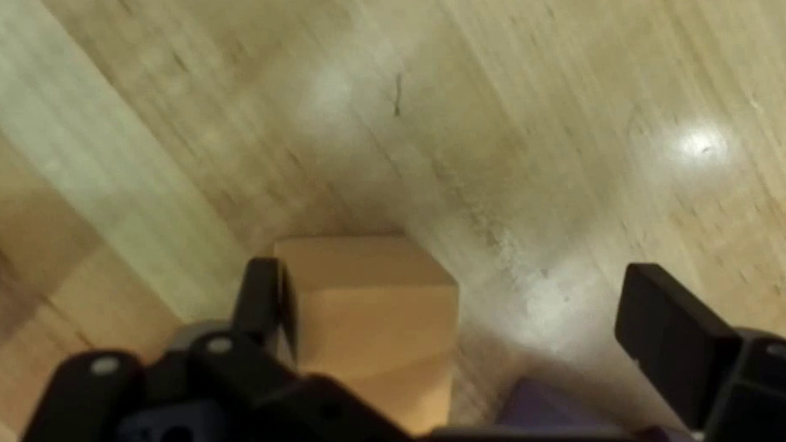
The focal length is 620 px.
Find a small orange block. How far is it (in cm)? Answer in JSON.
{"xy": [375, 334], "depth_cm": 13.8}
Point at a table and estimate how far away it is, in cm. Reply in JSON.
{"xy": [301, 94], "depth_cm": 15.8}
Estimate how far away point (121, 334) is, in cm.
16.5
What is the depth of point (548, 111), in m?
0.174
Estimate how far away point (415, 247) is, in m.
0.165
